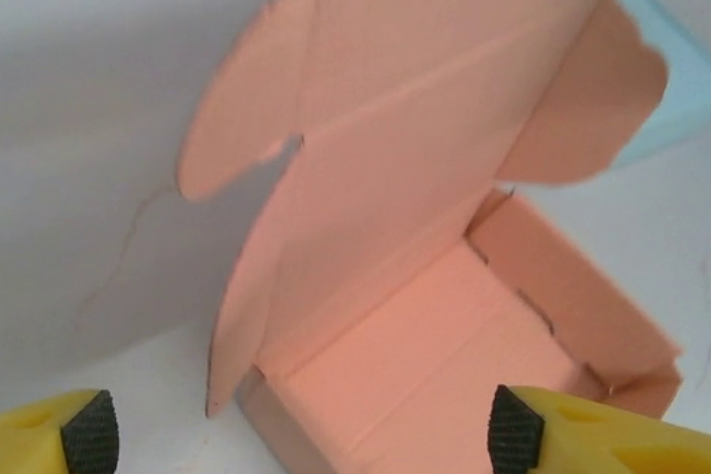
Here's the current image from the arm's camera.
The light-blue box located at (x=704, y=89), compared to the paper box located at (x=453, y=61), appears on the right side in the image.
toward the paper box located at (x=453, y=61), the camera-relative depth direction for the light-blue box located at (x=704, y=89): closer
